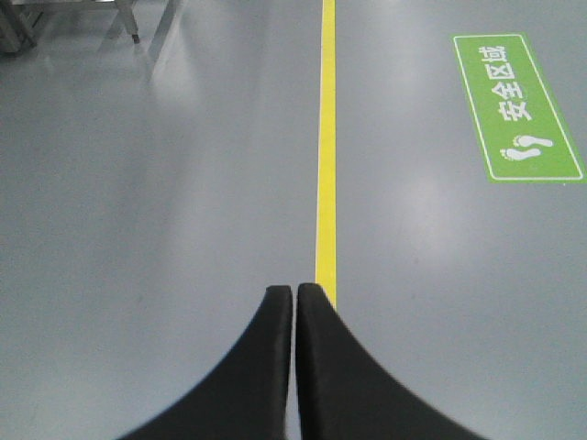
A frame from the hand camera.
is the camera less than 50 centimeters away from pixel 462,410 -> No.
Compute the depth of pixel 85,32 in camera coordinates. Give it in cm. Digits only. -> 206.1
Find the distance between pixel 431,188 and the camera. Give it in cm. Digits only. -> 137.3
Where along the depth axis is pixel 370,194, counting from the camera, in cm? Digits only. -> 137.1
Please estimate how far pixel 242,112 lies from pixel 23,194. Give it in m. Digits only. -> 0.769
